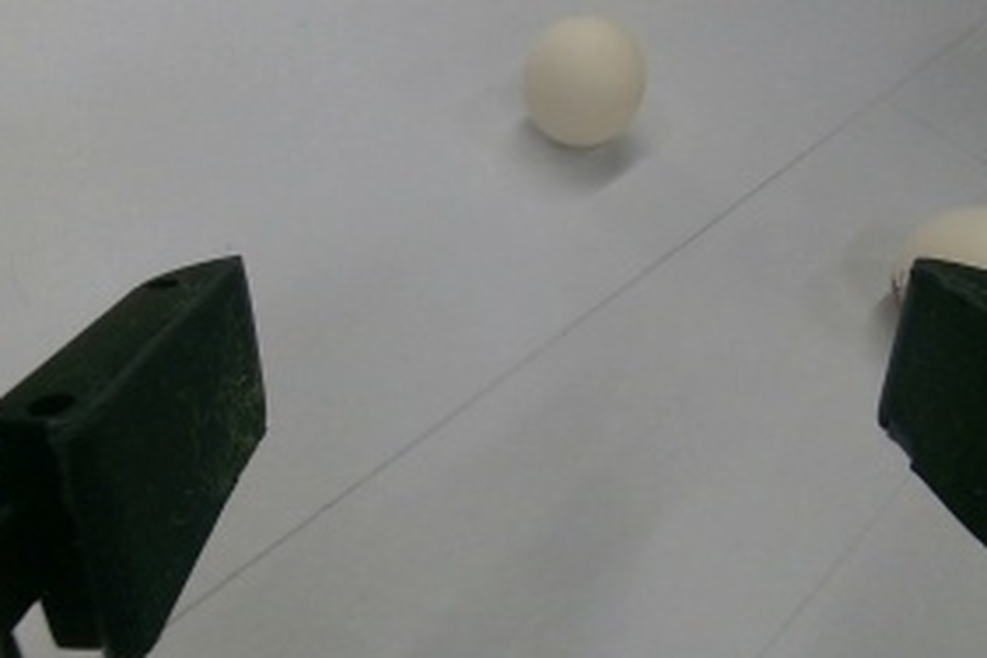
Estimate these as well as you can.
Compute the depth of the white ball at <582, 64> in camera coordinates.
22.8 cm
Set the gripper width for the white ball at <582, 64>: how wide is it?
3.7 cm
